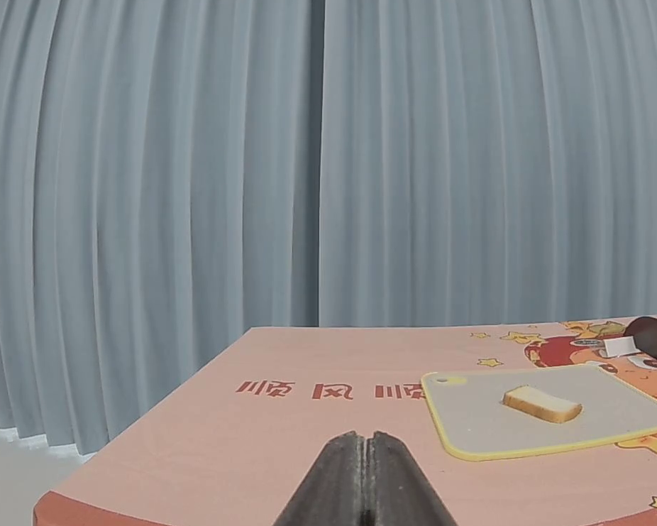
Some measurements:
**Roughly how far is the point at 545,396 from the point at 546,173 in the actual scene?
A) 41.8 in
B) 24.1 in**
A)

**Pick the nearer of the point at 546,173 and the point at 545,396.
A) the point at 546,173
B) the point at 545,396**
B)

**At what distance from the camera does the point at 274,426 appear?
A) 3.0 in
B) 8.3 in
C) 5.0 in
D) 13.8 in**
D)

